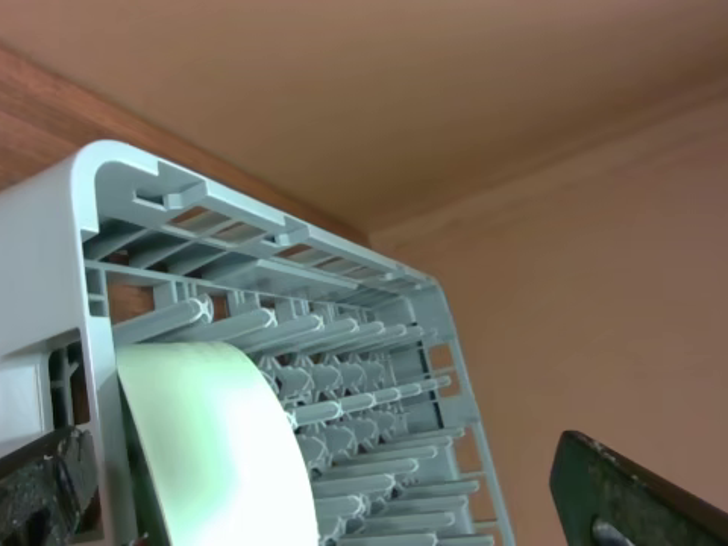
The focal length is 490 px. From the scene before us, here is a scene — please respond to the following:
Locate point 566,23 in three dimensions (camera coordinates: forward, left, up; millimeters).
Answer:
(382, -151, 188)

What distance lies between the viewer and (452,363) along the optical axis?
0.585m

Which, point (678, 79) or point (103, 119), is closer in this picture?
point (103, 119)

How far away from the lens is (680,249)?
57.2cm

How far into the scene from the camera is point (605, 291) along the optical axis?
594 millimetres

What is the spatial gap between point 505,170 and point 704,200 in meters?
0.210

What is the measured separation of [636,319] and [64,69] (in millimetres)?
595

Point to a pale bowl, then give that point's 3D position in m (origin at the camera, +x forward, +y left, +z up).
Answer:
(217, 440), at (0.146, 0.045, -0.051)

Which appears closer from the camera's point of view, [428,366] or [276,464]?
[276,464]

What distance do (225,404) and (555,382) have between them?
522 millimetres

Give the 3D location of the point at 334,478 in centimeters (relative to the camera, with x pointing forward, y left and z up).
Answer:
(38.2, 2.4, -16.0)

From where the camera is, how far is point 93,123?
30.3 centimetres

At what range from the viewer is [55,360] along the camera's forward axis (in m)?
0.153

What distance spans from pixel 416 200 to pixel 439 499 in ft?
1.176

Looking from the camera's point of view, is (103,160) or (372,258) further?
(372,258)

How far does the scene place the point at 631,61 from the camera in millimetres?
458

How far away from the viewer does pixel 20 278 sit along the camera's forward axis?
0.509 ft

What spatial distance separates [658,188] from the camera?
0.588m
